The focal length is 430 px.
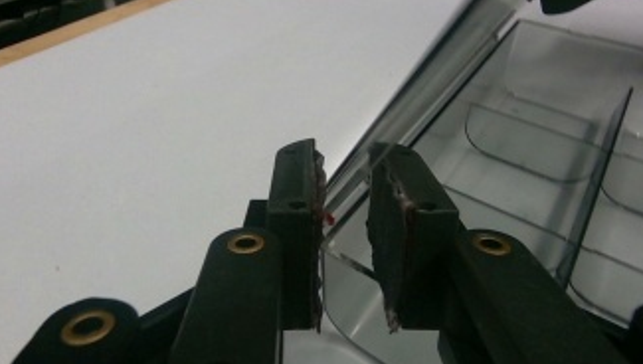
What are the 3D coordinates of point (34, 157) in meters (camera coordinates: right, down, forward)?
(-0.150, -0.013, 0.216)

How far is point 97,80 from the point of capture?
27.1cm

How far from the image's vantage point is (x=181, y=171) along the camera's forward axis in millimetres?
210

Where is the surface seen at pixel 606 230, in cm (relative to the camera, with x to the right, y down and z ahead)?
(11.8, 2.0, 18.3)

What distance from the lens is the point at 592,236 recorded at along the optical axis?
0.18 meters

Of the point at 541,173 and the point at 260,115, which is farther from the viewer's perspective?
the point at 260,115

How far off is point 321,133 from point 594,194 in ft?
0.42

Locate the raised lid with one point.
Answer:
(440, 76)

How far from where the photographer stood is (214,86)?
266 mm

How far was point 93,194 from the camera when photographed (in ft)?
0.65

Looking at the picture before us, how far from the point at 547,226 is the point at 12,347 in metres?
0.21

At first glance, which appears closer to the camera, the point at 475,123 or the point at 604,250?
the point at 604,250

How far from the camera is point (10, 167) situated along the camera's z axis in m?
0.21

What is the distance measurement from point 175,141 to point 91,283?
8.8 centimetres

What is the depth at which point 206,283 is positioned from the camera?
0.06 metres

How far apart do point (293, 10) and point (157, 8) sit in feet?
0.38

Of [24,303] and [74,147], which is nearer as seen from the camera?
[24,303]

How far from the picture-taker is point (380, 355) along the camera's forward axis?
142 mm
